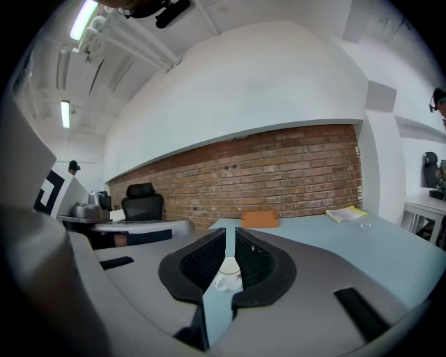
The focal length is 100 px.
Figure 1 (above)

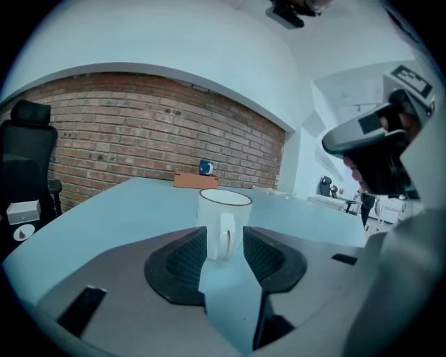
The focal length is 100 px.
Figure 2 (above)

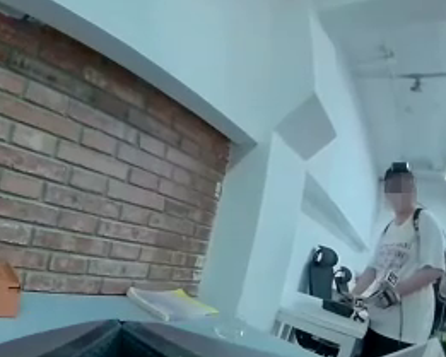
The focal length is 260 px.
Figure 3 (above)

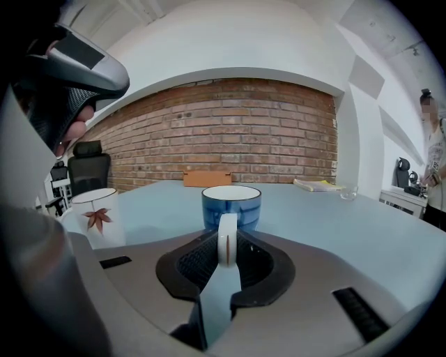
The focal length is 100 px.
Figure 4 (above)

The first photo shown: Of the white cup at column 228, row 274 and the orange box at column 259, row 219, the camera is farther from the orange box.
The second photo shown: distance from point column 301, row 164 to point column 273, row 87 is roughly 76.7cm
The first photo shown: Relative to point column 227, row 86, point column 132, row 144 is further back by 60.9cm.
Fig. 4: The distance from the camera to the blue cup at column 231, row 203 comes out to 11.1cm.
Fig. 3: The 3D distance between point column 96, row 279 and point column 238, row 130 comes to 70.9cm.
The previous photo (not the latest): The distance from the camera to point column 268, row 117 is 109.3cm.
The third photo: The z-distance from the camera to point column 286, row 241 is 120.4cm.
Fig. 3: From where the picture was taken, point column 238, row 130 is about 99.1cm away.
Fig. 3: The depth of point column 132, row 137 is 73.5cm.
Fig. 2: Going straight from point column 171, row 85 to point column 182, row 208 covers 78.1cm.
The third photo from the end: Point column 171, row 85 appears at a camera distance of 52.2cm.
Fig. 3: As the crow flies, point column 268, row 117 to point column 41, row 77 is 84.5cm.
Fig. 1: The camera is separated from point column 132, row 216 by 95.5cm.
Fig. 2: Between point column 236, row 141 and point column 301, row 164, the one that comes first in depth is point column 236, row 141.
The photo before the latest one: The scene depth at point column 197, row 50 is 77.0cm.
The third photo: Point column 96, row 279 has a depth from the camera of 63.7cm.
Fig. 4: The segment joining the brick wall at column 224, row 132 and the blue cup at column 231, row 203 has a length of 57.9cm.
